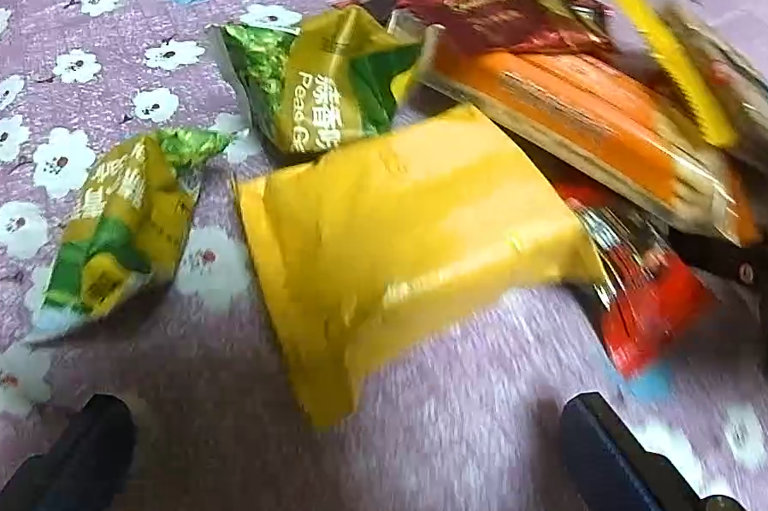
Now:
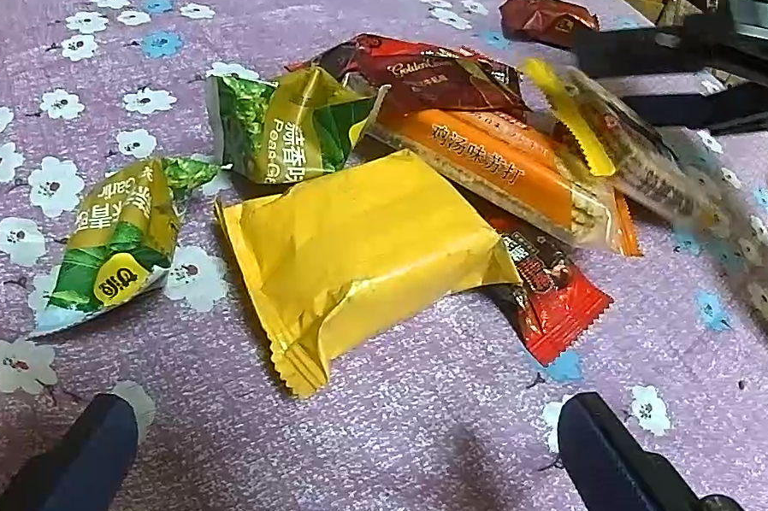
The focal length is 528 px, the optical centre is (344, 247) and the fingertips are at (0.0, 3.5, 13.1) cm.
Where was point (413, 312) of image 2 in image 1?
[473, 310]
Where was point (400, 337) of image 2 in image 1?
[455, 341]
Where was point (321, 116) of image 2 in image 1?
[358, 67]
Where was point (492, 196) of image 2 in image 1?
[575, 160]
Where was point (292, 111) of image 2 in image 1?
[324, 61]
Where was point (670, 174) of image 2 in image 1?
out of view
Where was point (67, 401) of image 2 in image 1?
[59, 420]
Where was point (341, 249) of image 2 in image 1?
[377, 240]
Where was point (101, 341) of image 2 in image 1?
[102, 343]
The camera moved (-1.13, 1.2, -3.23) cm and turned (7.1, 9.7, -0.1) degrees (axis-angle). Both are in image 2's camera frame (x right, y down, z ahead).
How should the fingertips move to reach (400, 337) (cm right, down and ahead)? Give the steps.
Match in image 1: (455, 341)
Lens distortion: small
Without the rotation = (455, 341) rotated by (-7.1, -9.7, 0.1) degrees = (366, 408)
Disparity in y = 408 - 337 = 71 px
Pixels from centre = 408 - 247 = 161 px
Depth = (focal length · move down - pixels from centre · move ahead) / disparity = (528 · 1.2 - 161 · (-3.23)) / 71 = (633.6 - (-520.03)) / 71 = 1153.63 / 71 = 16.2 cm
Right of the camera = (x - centre x) · depth / focal length = (400 - 344) · 16.2 / 528 = 1.7 cm
Down from the camera = (y - centre y) · depth / focal length = (337 - 247) · 16.2 / 528 = 2.8 cm
Offset = (right, down, depth) - fingertips = (1.7, 2.8, 16.2) - (0.0, 3.5, 13.1) = (1.7, -0.7, 3.1) cm
Is that point where the fingertips would close? no
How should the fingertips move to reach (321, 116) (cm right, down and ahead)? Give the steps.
Match in image 1: (358, 67)
Lens distortion: small
Without the rotation = (358, 67) rotated by (-7.1, -9.7, 0.1) degrees = (269, 136)
Disparity in x = 269 - 321 = -52 px
Pixels from centre = 269 - 344 = -75 px
Depth = (focal length · move right - pixels from centre · move ahead) / disparity = (528 · (-1.13) - (-75) · (-3.23)) / (-52) = (-596.64 - 242.25) / (-52) = -838.89 / (-52) = 16.1 cm
Right of the camera = (x - centre x) · depth / focal length = (321 - 344) · 16.1 / 528 = -0.7 cm
Down from the camera = (y - centre y) · depth / focal length = (116 - 247) · 16.1 / 528 = -4.0 cm
Offset = (right, down, depth) - fingertips = (-0.7, -4.0, 16.1) - (0.0, 3.5, 13.1) = (-0.7, -7.5, 3.0) cm
Is that point where the fingertips would close? no
